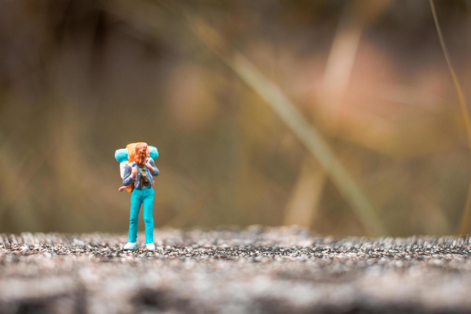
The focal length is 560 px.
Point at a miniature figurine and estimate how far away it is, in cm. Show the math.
Pixel: (139, 187)
Edge pixels: (137, 142), (147, 249)
Span in the image = √((147 − 137)² + (249 − 142)²) = 107 px
True span ≈ 2.0 cm
Depth = focal length × true span / span in the image = 560 × 2.0 / 107 = 10.5 cm
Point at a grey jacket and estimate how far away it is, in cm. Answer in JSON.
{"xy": [138, 177], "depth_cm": 10.3}
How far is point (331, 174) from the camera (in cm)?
15.4
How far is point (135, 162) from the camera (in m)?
0.104
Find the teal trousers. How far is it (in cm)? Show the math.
Pixel: (147, 213)
Edge pixels: (143, 188), (145, 243)
Span in the image = √((145 − 143)² + (243 − 188)²) = 55 px
True span ≈ 1.0 cm
Depth = focal length × true span / span in the image = 560 × 1.0 / 55 = 10.2 cm
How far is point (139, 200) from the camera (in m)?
0.104
